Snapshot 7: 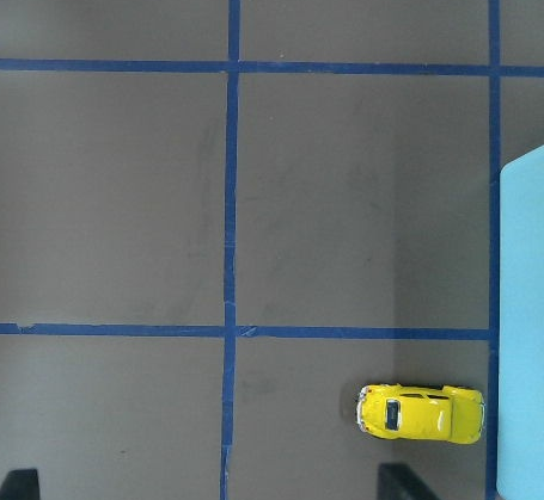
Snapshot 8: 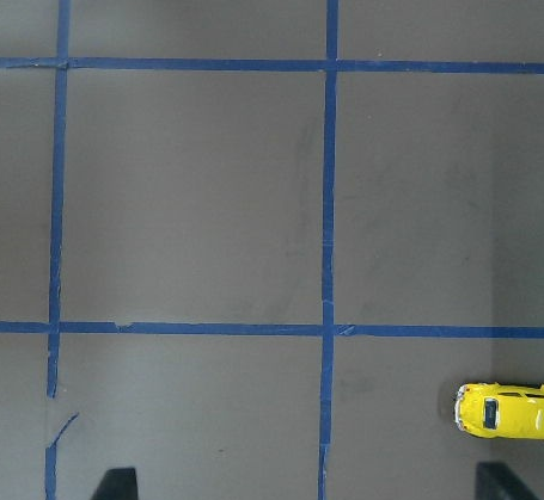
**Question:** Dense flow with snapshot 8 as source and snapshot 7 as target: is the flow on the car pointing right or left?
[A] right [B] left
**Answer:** B

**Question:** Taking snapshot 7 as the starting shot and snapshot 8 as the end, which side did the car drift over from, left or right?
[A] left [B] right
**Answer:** A

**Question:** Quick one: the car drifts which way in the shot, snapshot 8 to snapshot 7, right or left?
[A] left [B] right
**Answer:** A

